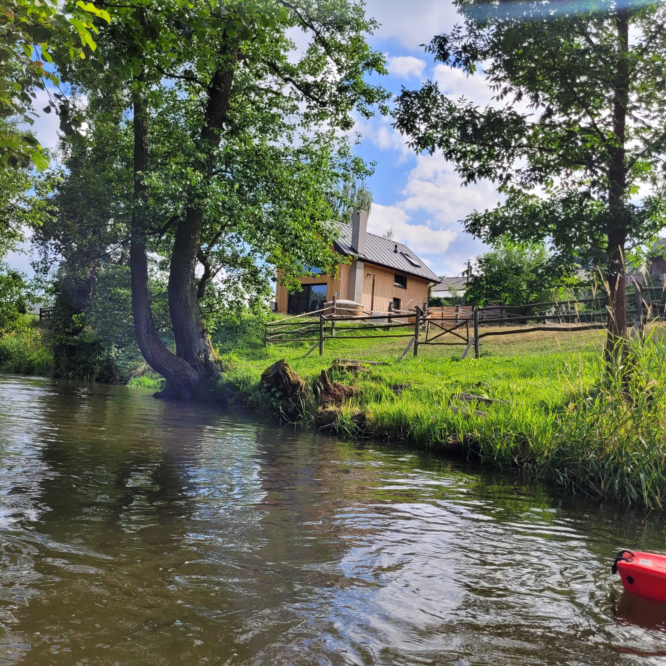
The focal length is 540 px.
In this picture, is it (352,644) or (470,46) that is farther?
(470,46)

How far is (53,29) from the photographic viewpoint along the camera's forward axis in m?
3.91

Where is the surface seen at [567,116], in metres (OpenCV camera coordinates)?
(3.39, -3.13, 7.82)

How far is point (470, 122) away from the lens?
7953 mm

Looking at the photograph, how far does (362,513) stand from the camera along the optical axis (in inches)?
178

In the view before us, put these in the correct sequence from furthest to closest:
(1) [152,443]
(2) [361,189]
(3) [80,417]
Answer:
1. (2) [361,189]
2. (3) [80,417]
3. (1) [152,443]

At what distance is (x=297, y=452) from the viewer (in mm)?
7445

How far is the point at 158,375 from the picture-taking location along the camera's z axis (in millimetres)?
23562

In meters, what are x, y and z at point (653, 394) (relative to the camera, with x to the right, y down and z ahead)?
(3.06, 0.59, 5.17)

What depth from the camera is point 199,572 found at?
3.04 meters

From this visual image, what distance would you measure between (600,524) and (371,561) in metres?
2.41

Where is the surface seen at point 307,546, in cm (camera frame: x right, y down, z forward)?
(-17, 143, 362)

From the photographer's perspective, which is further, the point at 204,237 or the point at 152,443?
the point at 204,237

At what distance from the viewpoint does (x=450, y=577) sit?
3260 millimetres

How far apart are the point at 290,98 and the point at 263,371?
8.43 metres

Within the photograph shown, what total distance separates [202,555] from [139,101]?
387 centimetres

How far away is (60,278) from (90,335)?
354cm

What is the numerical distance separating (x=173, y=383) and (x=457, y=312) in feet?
60.3

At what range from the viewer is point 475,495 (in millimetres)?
5426

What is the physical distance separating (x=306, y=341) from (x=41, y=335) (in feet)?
46.3

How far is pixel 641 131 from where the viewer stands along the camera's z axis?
7828mm

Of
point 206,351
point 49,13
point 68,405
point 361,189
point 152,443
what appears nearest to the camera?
point 49,13

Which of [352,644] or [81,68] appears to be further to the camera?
[81,68]
